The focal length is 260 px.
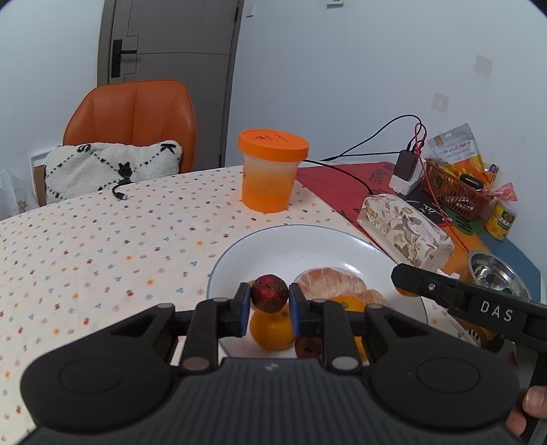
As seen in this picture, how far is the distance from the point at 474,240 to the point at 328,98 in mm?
793

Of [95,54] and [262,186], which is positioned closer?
[262,186]

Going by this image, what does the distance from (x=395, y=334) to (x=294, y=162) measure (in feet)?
0.995

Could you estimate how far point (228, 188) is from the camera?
0.429 m

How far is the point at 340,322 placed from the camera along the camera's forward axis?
0.085m

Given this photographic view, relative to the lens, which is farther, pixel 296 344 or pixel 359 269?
pixel 359 269

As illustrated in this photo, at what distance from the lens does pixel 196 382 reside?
0.168 feet

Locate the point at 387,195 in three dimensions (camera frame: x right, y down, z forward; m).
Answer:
(0.184, -0.054, 0.374)

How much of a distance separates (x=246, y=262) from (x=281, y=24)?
132.9 centimetres

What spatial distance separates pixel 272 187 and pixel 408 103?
0.647 metres

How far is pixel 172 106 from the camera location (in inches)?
27.51

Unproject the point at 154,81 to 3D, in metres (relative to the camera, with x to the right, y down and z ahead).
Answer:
(-0.407, -0.514, 0.711)

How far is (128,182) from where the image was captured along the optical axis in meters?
0.650

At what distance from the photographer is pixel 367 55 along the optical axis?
0.728 metres

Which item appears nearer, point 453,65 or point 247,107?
point 453,65

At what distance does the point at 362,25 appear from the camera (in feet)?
2.247

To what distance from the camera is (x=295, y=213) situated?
39.4cm

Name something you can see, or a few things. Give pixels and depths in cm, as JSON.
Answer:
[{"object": "white plate", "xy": [239, 253], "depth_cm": 25.1}, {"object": "dark red fruit", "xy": [269, 293], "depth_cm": 14.9}]
